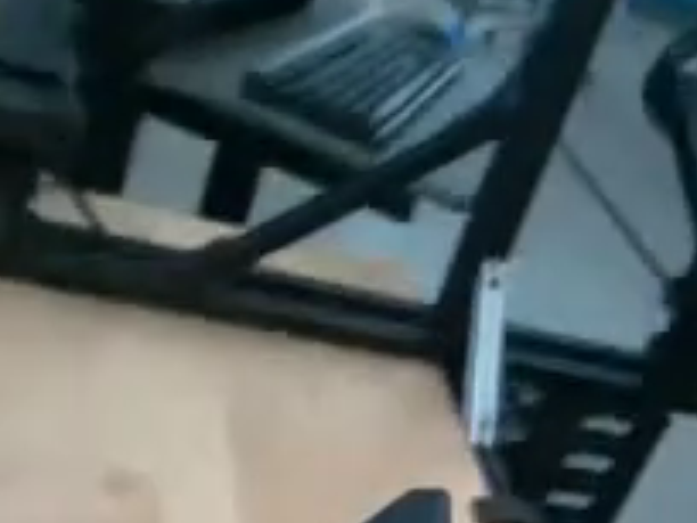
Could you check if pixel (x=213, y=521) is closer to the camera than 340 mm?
No.
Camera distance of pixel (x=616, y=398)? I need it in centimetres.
97 cm.
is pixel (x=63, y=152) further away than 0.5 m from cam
Yes.
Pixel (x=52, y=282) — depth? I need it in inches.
33 in.
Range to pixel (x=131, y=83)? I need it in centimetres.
115 cm.
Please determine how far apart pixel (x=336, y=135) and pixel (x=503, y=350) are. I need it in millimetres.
318 mm.
